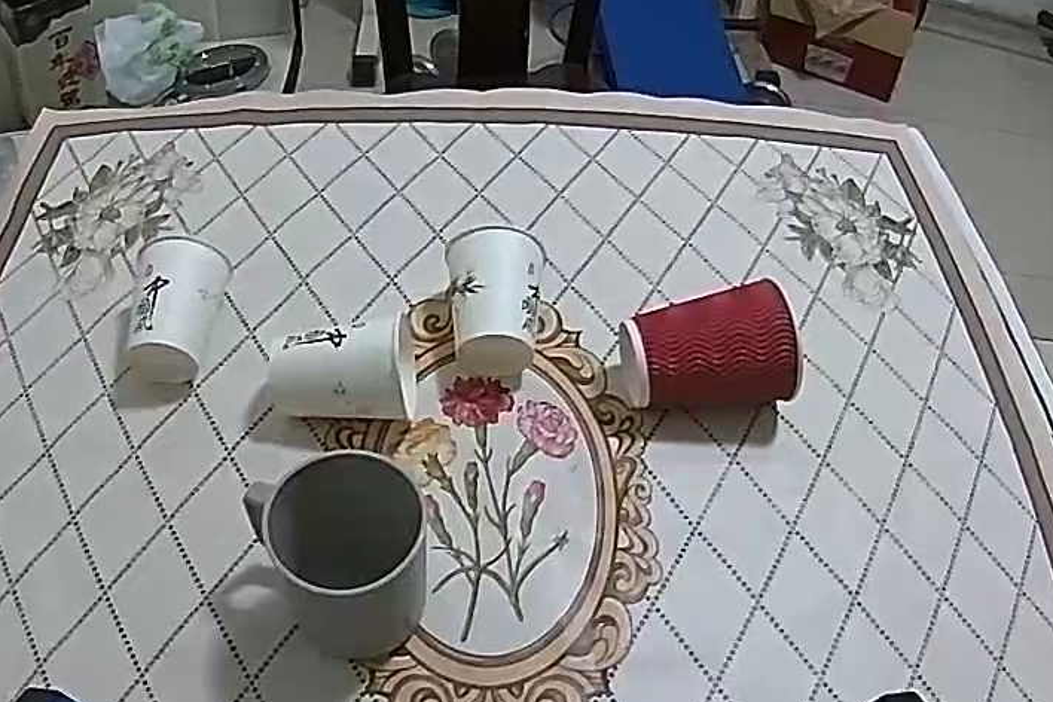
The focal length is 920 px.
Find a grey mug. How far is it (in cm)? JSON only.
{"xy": [338, 530], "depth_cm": 50.9}
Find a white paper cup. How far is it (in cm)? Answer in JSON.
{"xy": [494, 268], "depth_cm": 62.8}
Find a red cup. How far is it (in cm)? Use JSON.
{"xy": [726, 348], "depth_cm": 58.7}
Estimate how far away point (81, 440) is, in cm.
61.4
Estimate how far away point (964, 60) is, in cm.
236.9
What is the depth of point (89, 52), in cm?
118.9
